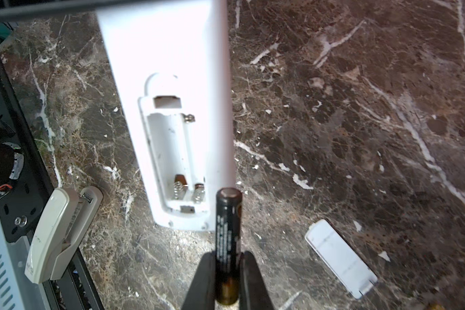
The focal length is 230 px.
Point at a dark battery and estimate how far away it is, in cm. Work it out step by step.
Position in the image: (228, 195)
Edge pixels: (226, 304), (229, 188)
Size in the image = √((229 - 226)² + (304 - 188)²) = 116 px
Real size ≈ 4.2 cm
Distance = focal length · real size / size in the image = 230 · 4.2 / 116 = 8.3 cm
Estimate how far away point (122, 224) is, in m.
0.273
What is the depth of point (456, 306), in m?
0.174
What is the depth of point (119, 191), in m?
0.285
